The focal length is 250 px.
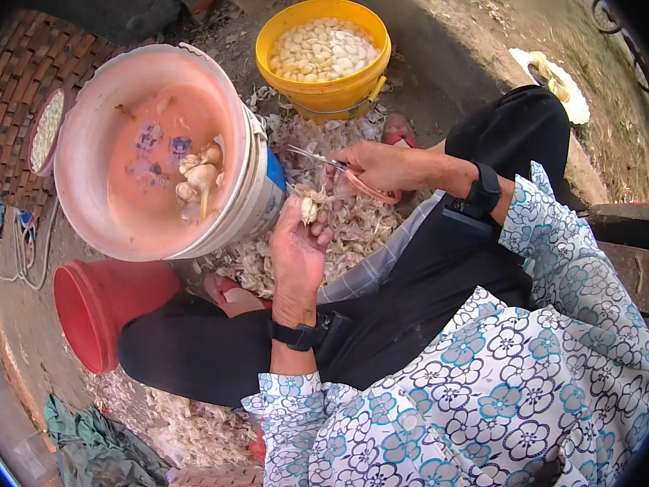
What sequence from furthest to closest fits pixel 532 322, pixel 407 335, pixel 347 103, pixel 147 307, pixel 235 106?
pixel 147 307, pixel 347 103, pixel 235 106, pixel 407 335, pixel 532 322

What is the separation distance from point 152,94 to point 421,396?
1.822ft

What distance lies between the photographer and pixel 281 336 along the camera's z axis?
0.911 ft

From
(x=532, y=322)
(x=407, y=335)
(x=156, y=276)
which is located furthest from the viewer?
(x=156, y=276)

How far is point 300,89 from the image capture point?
393mm

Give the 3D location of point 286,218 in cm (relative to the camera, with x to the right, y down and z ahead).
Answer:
(-4.3, -2.9, 28.6)

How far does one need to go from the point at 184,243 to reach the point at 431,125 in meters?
0.658

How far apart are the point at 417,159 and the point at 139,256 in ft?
1.227

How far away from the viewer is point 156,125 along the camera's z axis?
32.9 centimetres

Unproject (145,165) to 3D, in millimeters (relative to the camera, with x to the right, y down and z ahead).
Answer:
(-314, -141, 343)

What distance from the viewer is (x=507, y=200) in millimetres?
215

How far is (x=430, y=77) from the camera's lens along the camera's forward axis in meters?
0.554

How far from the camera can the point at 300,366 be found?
0.273m

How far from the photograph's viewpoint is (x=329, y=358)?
30.7 cm

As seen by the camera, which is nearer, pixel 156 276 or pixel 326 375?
pixel 326 375

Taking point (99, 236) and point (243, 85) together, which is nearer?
point (99, 236)

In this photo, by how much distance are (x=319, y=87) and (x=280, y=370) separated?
44.6cm

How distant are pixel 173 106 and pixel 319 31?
1.169 feet

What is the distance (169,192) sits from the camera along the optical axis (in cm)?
37.4

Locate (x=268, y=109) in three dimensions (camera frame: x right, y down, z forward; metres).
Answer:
(-0.162, -0.398, 0.650)

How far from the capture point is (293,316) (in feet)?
0.917

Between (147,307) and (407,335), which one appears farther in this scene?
(147,307)

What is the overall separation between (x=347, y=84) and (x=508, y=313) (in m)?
0.415
